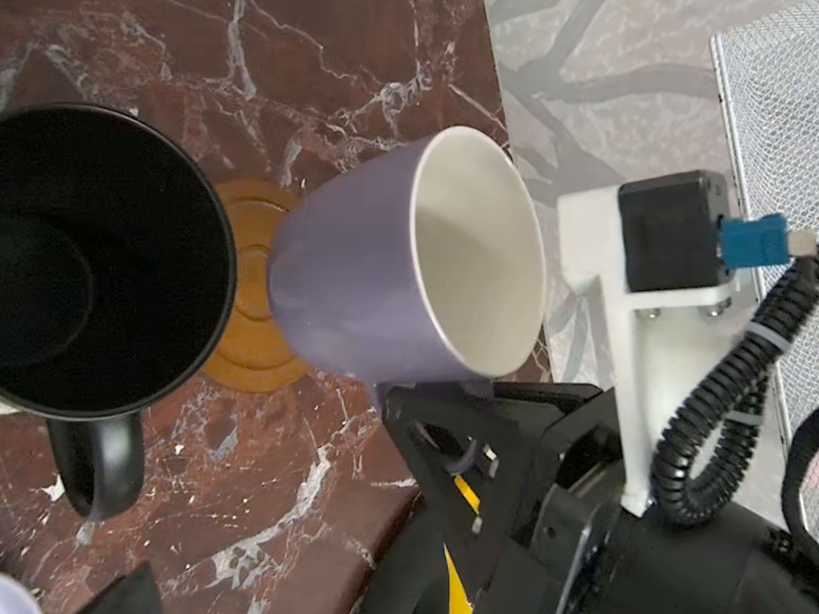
Prompt: 1 in of clearance, enough for the lavender cup at <404, 272>?
Response: no

Prompt: Determine the length of the lavender cup at <404, 272>. I need it in inches.
Response: 4.5 in

Prompt: Compare the depth of the amber coaster at <250, 364> and the black cup at <73, 249>; which is closer to the camera?
Response: the black cup

